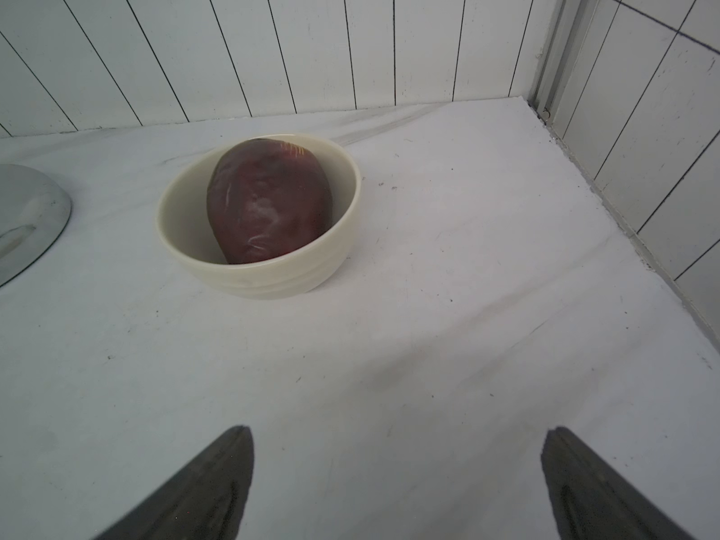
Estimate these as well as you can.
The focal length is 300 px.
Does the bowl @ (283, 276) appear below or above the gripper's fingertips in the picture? above
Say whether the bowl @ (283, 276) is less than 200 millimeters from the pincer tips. yep
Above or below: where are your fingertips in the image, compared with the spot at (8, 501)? above
